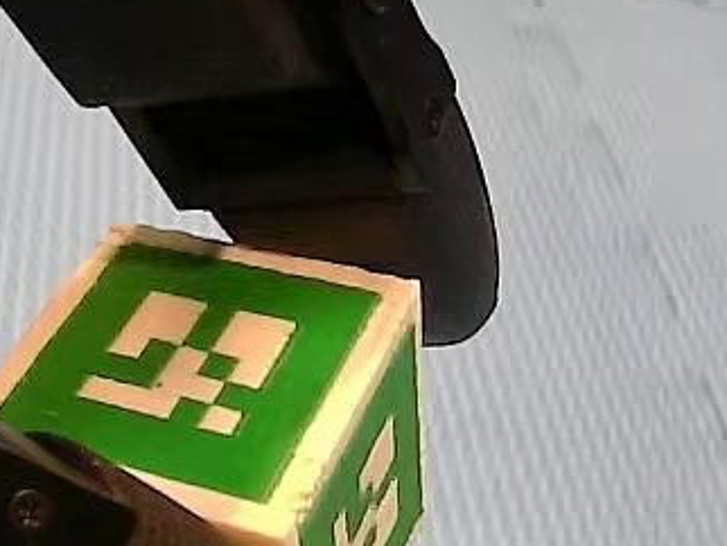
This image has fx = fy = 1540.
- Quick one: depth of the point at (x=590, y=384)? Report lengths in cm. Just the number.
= 31.9
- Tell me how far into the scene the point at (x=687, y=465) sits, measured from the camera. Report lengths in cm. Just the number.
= 30.3
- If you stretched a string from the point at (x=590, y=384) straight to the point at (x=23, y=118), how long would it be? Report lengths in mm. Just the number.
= 146
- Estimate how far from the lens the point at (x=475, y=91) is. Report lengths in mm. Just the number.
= 429
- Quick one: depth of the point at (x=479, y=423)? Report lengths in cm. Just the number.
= 29.8
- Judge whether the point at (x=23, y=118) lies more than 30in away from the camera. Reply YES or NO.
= NO.
